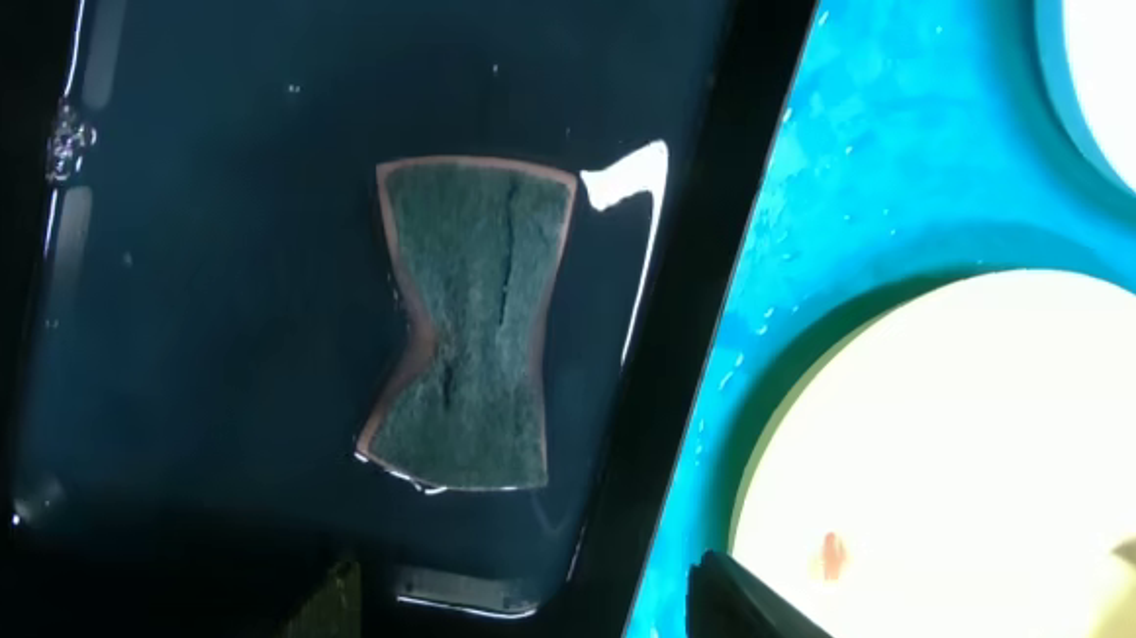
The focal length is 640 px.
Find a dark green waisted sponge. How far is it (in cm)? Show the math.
Location: (467, 321)
Endpoints: (452, 490), (479, 160)
Size in pixels = sqrt((479 - 452)^2 + (490 - 160)^2) = 331 px
True size: about 9.3 cm
Depth = focal length * true size / size in pixels = 640 * 9.3 / 331 = 18.0 cm
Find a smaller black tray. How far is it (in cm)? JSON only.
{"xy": [192, 233], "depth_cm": 17.9}
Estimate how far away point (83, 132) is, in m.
0.171
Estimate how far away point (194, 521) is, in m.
0.194
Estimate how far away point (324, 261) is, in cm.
18.6
